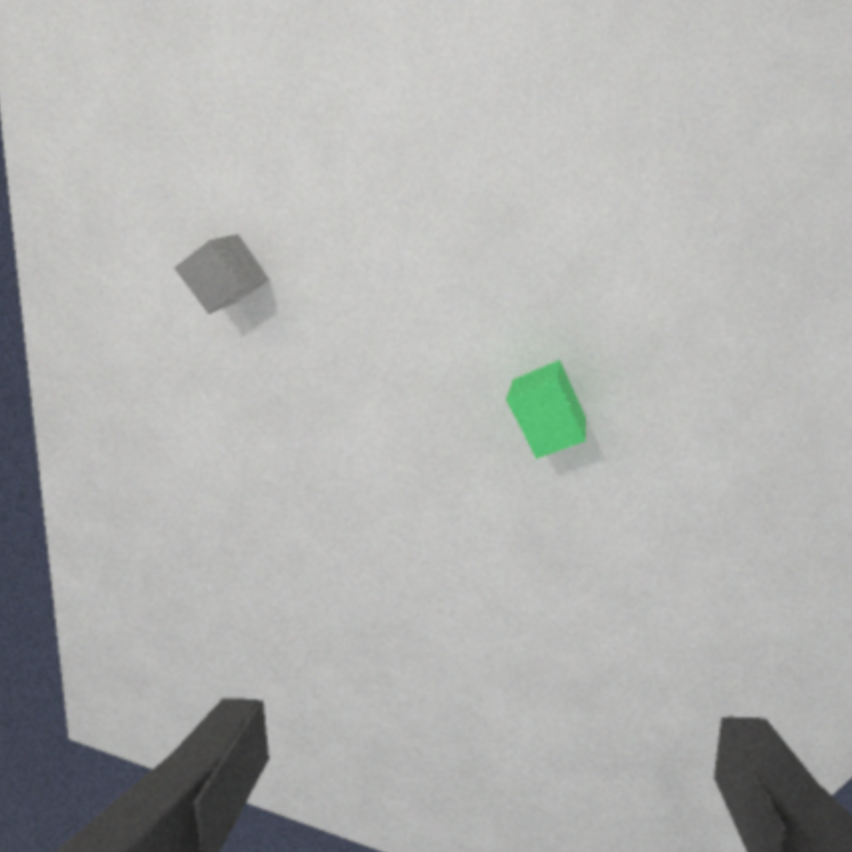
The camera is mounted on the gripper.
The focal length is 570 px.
Give me the fingertip distance to the block located at (546,409). Tell me briefly.
Answer: About 28.0 cm.
I need to line up with the cube located at (222,272). How far sideways? Tell me briefly.
Answer: Looks like 18.9 cm left.
camera image wise should i go up or down to be aiming at the cube located at (222,272)
Tell me briefly.
Answer: Up in the wrist-cam view.
Is the tool tip left of the point at (738,172)?
Answer: yes
Depth of the cube located at (222,272) from the viewer? Tell me briefly.
Answer: Depth: 38.3 cm.
